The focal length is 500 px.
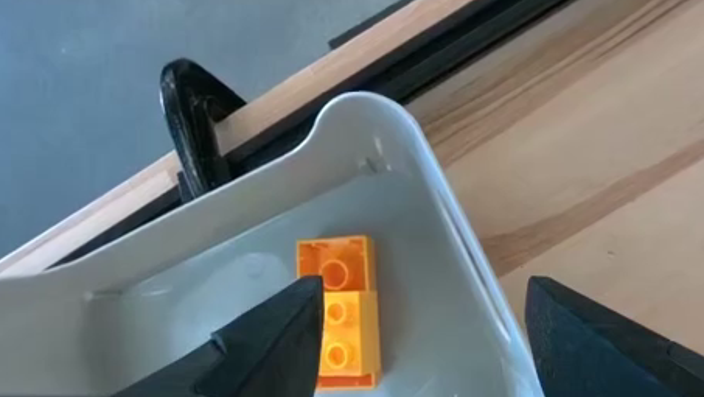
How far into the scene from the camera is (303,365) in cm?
8.7

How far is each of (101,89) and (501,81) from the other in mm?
1366

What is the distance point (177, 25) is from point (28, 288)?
4.173 ft

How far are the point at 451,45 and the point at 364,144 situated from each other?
0.067m

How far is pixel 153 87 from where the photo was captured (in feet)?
4.391

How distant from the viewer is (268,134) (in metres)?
0.253

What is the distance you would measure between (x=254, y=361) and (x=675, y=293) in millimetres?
215

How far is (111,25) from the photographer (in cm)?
140.8

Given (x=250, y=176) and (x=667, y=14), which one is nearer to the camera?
(x=250, y=176)

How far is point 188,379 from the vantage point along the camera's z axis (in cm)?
6.3

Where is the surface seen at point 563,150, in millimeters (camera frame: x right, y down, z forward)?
(101, -23, 234)

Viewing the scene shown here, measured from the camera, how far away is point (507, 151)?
0.785 feet

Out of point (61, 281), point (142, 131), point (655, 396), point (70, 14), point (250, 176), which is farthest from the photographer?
point (70, 14)

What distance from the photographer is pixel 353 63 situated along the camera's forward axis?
0.246 m

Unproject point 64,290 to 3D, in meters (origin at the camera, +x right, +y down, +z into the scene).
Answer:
(-0.132, 0.042, 0.239)

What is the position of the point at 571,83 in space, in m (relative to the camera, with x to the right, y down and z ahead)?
(0.106, -0.056, 0.238)

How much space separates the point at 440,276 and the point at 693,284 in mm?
113

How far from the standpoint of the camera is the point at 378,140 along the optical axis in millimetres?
213

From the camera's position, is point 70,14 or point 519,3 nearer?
point 519,3

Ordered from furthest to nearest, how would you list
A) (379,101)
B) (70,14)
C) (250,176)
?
(70,14), (250,176), (379,101)

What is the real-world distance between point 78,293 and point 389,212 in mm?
153

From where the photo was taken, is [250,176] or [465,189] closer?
[250,176]

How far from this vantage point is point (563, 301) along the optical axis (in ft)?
0.291
